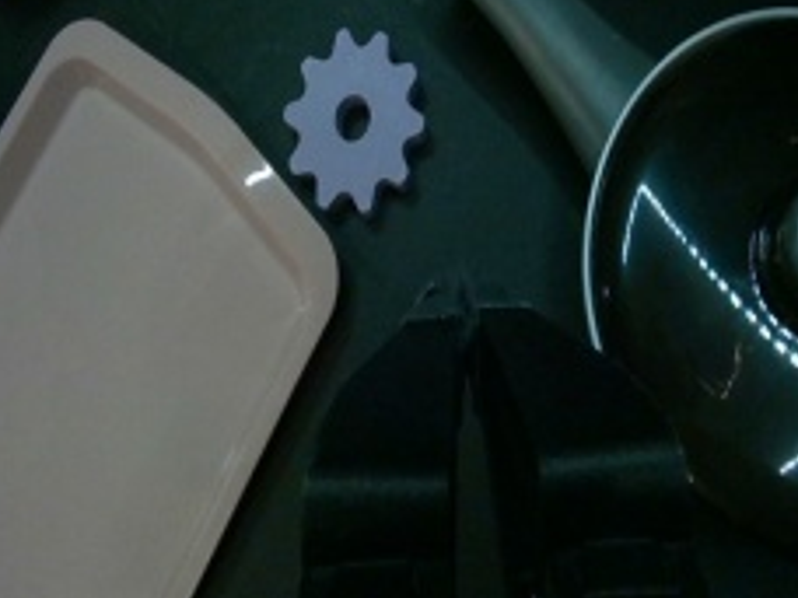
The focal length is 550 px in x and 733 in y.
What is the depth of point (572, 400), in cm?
8.3
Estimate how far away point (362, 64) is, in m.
0.209
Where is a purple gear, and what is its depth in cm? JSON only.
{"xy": [365, 82], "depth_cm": 20.7}
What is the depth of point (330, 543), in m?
0.070
